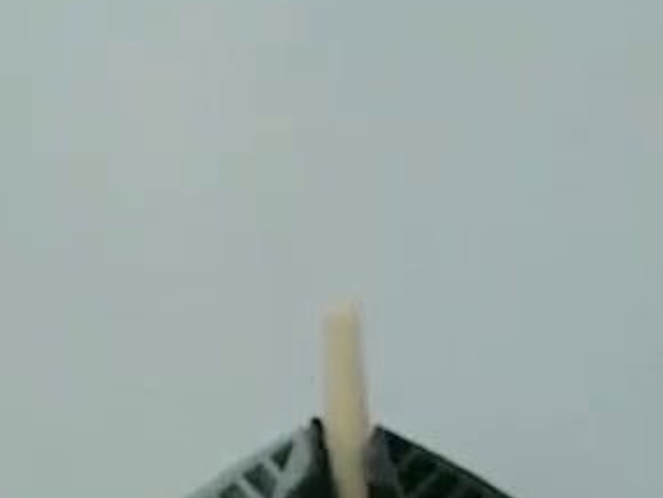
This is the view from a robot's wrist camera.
camera to the wall @ (441, 56) distance pls
Answer:
36.2 centimetres
camera to point (232, 186) distance pls
Answer:
38.1 centimetres
camera to point (606, 369) distance pls
Answer:
42.3 centimetres
camera to point (550, 309) distance pls
Answer:
40.9 centimetres
camera to point (307, 367) distance pls
Answer:
41.8 centimetres
